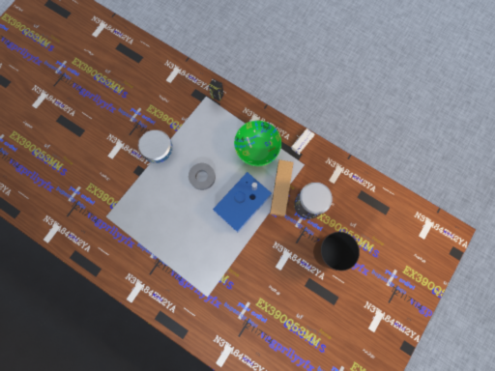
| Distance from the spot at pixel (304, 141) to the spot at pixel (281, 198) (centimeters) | 17 |
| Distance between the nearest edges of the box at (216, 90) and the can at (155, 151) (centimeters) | 16 |
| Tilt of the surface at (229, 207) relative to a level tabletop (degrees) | 0 |
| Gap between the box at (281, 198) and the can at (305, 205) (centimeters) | 2 |
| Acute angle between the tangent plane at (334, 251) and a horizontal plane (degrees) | 0 |
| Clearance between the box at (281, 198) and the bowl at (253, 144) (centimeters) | 1 |
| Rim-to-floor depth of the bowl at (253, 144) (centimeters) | 5 |
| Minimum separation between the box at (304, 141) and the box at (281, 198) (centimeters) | 4 |
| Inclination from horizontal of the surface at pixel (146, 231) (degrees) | 0 |
